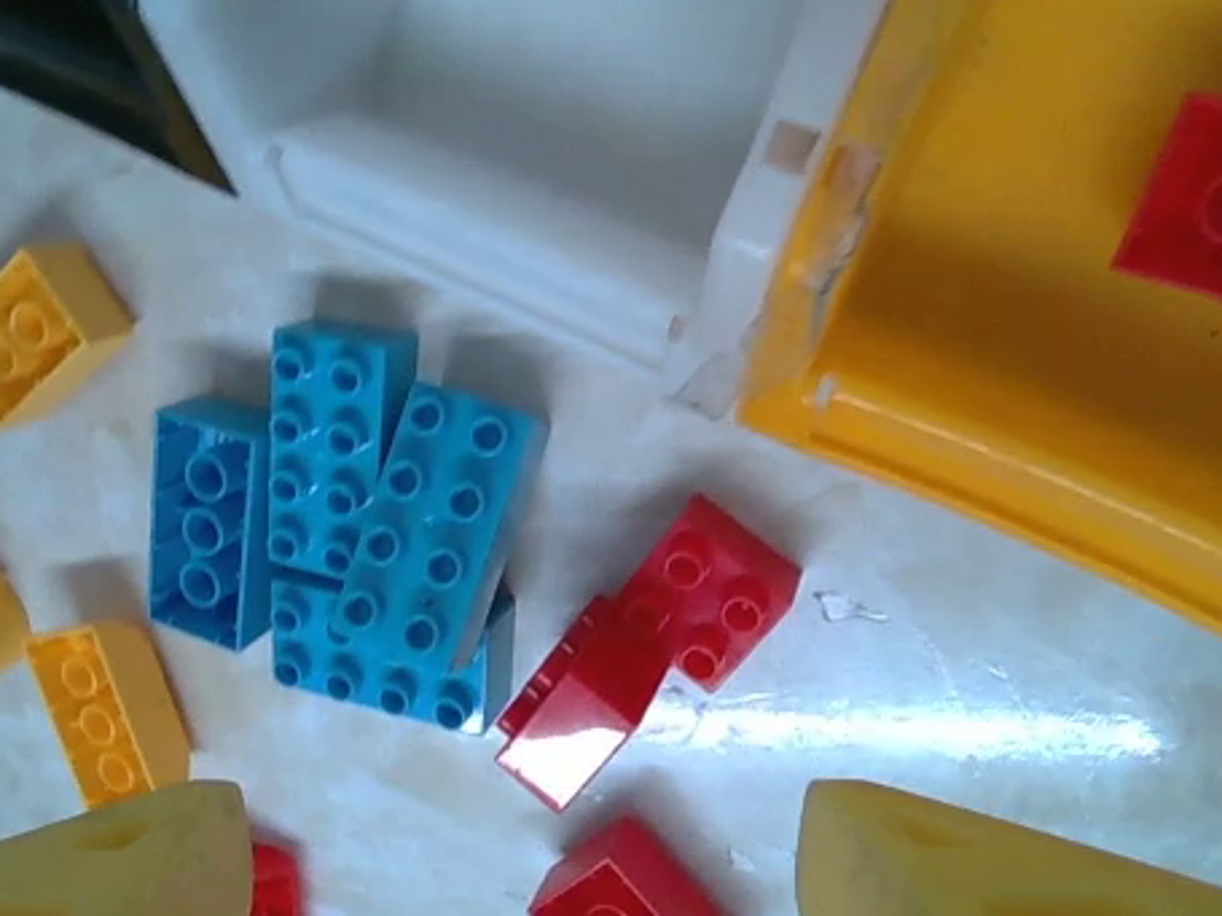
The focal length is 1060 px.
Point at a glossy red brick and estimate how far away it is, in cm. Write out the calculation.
Pixel: (710, 589)
Opposite edges: (669, 645), (754, 534)
Apparent span = sqrt((754 - 669)^2 + (645 - 534)^2) = 140 px
Real span: about 3.2 cm
Depth = focal length * real span / apparent span = 1060 * 3.2 / 140 = 24.2 cm
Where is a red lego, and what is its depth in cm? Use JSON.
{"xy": [627, 911], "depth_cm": 26.8}
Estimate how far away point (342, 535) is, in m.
0.271
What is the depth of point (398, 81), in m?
0.254
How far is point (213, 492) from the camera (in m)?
0.282
